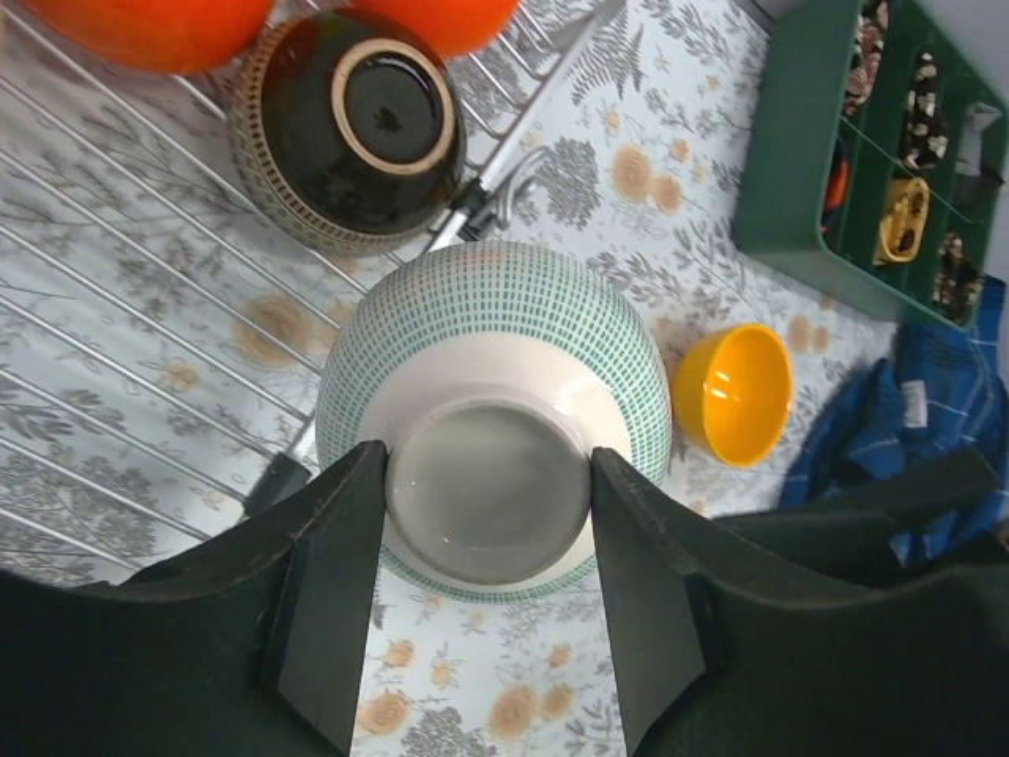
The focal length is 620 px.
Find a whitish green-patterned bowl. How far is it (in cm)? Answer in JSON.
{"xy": [495, 363], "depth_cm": 14.4}
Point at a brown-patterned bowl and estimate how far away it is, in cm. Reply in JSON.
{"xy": [344, 122], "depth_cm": 24.1}
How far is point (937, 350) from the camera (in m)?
0.677
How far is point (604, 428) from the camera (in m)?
0.151
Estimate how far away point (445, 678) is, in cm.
41.9
